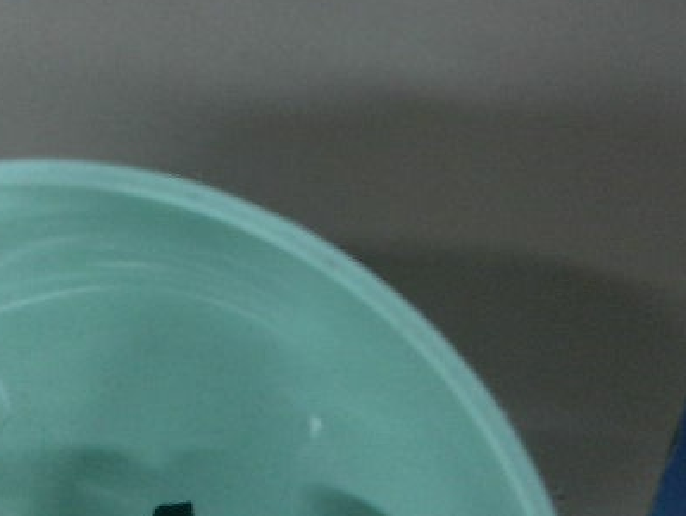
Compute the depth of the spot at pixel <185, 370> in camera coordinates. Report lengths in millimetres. 164 mm
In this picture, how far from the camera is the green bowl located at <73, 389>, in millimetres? 169 mm
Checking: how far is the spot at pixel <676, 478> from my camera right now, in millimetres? 174 mm
